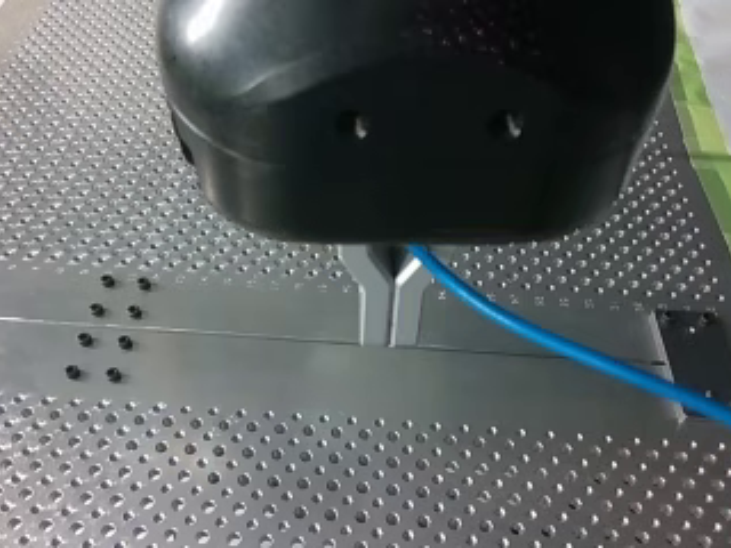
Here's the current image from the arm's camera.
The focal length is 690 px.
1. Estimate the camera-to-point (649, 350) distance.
549 mm from the camera.
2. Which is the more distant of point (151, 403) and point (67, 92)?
Looks like point (67, 92).
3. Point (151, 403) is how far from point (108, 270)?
About 141 mm.
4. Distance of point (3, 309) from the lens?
Maybe 543 mm.
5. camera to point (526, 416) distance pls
Around 502 mm.
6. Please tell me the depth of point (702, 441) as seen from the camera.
About 496 mm.
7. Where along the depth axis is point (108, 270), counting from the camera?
576 mm or so.
